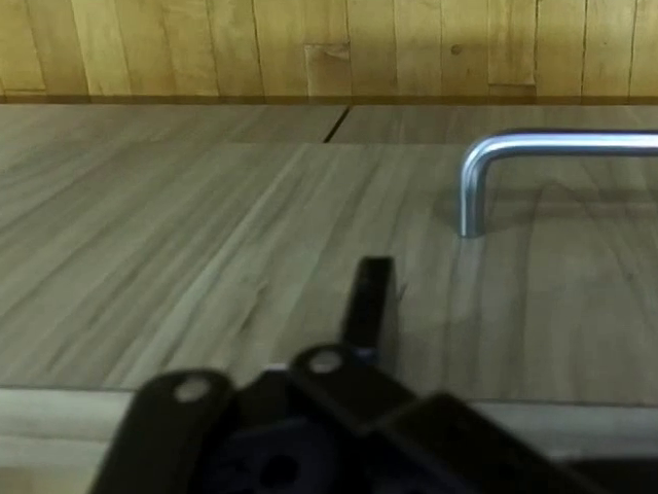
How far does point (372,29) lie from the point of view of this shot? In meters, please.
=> 0.924 m
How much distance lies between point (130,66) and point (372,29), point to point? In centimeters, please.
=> 31.8 cm
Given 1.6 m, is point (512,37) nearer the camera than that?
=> yes
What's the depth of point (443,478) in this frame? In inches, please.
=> 3.4 in
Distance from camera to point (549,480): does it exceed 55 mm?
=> yes
